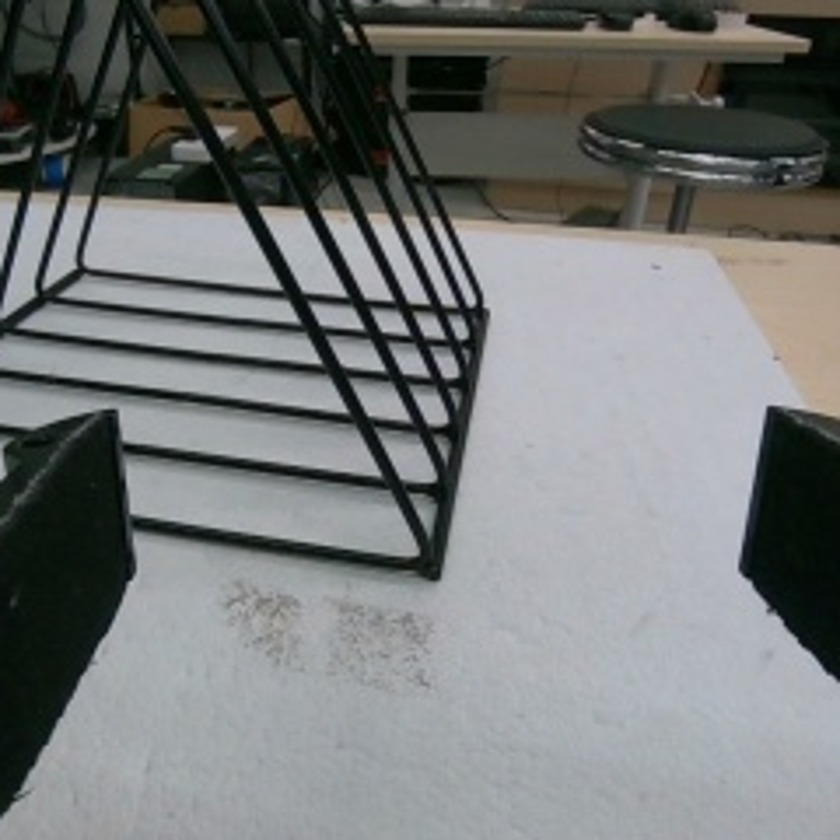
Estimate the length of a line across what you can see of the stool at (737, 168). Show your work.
Physical span ~ 23.5 cm
Edge pixels: (621, 168), (820, 168)
Span in the image = 820 - 621 = 199 px
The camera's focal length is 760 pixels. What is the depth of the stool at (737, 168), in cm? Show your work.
Depth = focal length * physical span / span in the image = 760 * 23.5 / 199 = 89.7 cm
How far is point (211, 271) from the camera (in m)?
0.368
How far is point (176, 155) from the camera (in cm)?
165.4
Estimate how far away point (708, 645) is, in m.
0.176
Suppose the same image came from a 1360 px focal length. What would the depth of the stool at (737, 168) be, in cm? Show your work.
Depth = focal length * physical span / span in the image = 1360 * 23.5 / 199 = 160.6 cm
